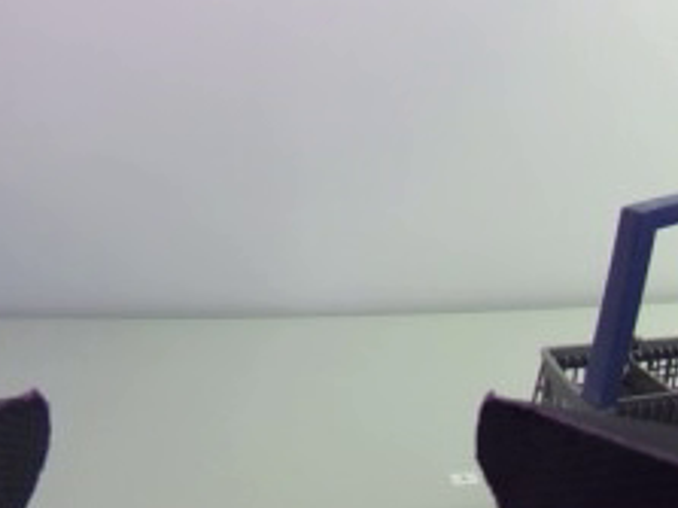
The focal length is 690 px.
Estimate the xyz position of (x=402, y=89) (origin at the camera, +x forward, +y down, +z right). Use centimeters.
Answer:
(77.5, -18.8, 7.5)

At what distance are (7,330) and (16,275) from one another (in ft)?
0.262

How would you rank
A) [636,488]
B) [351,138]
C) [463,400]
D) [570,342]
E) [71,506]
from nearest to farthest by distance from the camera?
[636,488] → [71,506] → [463,400] → [570,342] → [351,138]

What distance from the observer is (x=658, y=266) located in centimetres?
87.2

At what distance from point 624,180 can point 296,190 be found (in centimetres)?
42.3

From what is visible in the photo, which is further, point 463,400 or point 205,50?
point 205,50

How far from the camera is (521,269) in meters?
0.843

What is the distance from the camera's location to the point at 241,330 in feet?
2.461

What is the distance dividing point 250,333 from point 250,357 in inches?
3.01

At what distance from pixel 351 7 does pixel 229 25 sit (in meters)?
0.139

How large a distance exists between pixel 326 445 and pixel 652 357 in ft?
0.793

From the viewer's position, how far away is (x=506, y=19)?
0.772m

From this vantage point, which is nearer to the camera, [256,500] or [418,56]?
[256,500]

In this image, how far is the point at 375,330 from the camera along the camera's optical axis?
0.762 metres

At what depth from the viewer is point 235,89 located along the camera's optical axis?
750 mm

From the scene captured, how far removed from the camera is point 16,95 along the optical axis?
71.6 cm

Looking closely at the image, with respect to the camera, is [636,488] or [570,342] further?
[570,342]

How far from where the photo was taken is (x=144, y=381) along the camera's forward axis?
59.8 cm

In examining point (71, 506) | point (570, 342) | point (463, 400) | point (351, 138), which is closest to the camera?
point (71, 506)

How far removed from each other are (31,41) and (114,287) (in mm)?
306

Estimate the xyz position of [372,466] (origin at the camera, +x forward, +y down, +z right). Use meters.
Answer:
(0.468, 0.149, 0.025)

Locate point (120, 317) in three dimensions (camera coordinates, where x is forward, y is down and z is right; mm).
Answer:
(789, 77, -259)

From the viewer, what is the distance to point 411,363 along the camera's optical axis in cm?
66.5
